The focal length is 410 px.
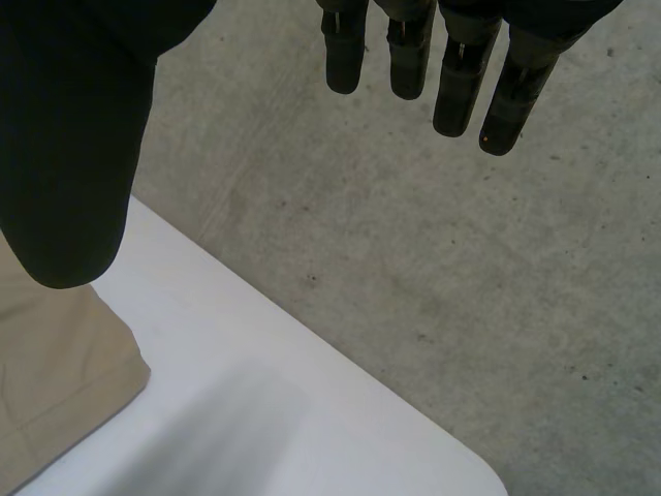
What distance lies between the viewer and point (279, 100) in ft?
2.171

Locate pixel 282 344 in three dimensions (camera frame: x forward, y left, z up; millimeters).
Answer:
(635, 69, -156)

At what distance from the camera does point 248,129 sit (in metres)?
0.680

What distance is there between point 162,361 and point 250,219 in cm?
28.9

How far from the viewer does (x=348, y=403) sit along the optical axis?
0.614 meters

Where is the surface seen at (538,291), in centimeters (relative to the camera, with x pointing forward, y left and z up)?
(62.1, -32.5, -7.3)

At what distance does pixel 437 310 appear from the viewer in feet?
2.161

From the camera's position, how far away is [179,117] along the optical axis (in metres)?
0.702

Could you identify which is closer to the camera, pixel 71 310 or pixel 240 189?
pixel 71 310

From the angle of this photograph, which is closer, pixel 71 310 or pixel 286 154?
pixel 71 310

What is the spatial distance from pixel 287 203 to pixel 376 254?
0.171 m

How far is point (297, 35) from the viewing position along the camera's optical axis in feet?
2.100

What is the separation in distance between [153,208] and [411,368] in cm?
53.5

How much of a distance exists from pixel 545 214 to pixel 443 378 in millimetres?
307

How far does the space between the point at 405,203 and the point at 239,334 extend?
12.74 inches

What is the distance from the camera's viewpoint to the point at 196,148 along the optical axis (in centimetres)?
70.4

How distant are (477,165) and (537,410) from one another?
0.404m

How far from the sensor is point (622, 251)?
1.924 feet

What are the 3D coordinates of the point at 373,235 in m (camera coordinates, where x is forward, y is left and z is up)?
(0.662, -0.075, 0.015)

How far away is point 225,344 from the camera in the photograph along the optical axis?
0.566m

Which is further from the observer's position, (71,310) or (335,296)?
(335,296)
